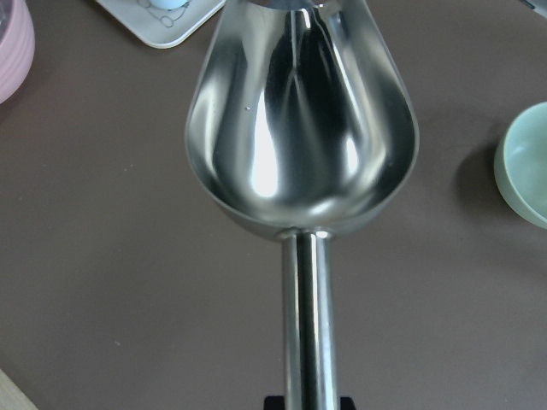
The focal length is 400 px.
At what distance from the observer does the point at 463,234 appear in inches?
16.59

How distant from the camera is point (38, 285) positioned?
0.404 meters

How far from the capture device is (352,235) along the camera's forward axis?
42.0cm

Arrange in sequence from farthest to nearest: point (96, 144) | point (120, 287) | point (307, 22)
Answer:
point (96, 144), point (120, 287), point (307, 22)

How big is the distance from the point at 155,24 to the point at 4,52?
17.3 centimetres

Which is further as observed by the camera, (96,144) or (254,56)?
(96,144)

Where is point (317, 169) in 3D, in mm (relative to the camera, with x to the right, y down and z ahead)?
(16, -12, 143)

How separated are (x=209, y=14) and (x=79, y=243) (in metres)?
0.308

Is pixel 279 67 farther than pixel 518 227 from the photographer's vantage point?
No

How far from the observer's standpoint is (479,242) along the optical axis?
1.376 feet

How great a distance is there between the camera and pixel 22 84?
46.2 centimetres

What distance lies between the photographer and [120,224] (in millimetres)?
421

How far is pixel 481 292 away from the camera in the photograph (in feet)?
1.333

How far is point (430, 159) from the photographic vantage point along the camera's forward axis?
1.451ft

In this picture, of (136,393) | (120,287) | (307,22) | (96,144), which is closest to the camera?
(307,22)

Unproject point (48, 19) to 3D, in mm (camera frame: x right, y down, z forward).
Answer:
(-279, -227, 484)

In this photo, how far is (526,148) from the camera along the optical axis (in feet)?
1.434

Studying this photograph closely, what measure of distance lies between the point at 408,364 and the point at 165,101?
38.5 cm

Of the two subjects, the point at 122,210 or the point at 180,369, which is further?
the point at 122,210

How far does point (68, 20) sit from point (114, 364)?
1.336ft

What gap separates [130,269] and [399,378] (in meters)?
0.291

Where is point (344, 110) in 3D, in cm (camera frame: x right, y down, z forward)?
(2.6, -3.5, 14.7)

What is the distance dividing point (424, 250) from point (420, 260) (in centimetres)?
1.2
